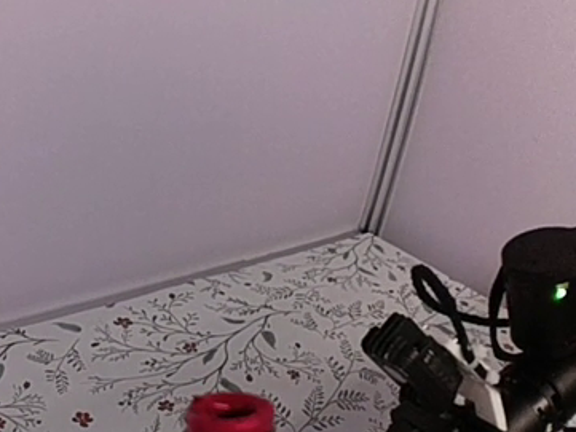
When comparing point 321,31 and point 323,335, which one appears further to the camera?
point 321,31

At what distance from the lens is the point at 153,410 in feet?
1.409

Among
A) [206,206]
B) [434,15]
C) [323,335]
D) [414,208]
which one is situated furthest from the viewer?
[414,208]

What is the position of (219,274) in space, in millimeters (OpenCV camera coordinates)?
(-85, 74, 672)

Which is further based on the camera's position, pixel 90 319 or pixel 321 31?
pixel 321 31

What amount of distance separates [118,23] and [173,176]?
0.622 feet

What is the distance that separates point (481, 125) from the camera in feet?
2.683

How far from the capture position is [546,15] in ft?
2.347

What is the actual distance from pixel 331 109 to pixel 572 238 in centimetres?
51.0

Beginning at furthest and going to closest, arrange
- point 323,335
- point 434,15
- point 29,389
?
1. point 434,15
2. point 323,335
3. point 29,389

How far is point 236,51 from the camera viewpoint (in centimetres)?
59.5

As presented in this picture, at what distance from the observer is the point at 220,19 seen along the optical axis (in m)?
0.560

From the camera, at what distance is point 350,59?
2.475 ft

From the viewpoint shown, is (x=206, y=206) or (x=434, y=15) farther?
(x=434, y=15)

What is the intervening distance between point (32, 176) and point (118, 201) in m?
0.110

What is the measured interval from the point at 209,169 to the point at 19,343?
0.976 feet

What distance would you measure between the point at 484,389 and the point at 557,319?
61mm

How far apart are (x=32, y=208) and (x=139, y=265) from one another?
6.56 inches

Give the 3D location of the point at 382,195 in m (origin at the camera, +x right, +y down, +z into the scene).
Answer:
(0.164, -0.036, 0.942)

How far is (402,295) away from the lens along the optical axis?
0.732m

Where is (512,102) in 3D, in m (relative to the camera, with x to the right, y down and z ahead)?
(0.346, -0.173, 0.777)

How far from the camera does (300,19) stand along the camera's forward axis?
2.131 ft

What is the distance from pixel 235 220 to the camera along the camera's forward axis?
2.328 feet
